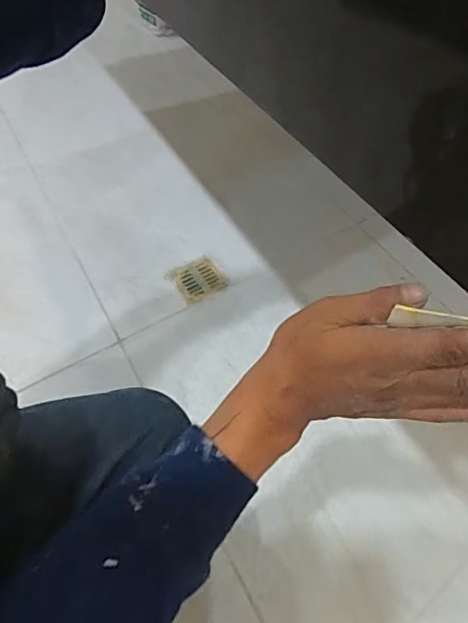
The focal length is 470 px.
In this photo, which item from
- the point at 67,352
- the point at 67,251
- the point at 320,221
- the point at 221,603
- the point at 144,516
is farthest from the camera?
the point at 320,221

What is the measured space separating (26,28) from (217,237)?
2.762 feet

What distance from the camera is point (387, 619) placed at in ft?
2.439

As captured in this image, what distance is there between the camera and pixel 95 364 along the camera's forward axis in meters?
0.949

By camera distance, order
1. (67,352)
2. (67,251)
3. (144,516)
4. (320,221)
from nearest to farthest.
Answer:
(144,516) → (67,352) → (67,251) → (320,221)

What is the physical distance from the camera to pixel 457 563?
0.765 m

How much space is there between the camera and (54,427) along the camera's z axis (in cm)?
59.6

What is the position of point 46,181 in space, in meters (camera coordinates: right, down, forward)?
(-0.471, -0.350, 1.244)

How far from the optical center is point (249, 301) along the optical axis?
100.0 centimetres

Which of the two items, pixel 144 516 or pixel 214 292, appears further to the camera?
pixel 214 292

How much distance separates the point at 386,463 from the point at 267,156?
33.80 inches

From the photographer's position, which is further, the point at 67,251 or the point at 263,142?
the point at 263,142

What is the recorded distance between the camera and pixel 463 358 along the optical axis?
26.7cm

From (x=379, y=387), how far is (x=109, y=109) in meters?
1.379

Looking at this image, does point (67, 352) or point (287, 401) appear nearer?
point (287, 401)

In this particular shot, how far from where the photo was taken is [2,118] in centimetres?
132.3

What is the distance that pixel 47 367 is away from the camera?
937 mm

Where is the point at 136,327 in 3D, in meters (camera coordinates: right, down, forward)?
(-0.180, 0.011, 0.989)

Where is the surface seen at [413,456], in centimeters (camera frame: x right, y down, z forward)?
(30.6, 22.6, 84.2)

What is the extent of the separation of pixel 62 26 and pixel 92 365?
0.711 meters

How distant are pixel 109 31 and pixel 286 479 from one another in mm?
1720

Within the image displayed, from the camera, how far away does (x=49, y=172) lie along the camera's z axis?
126.0 centimetres

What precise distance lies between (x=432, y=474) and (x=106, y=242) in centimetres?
81.1
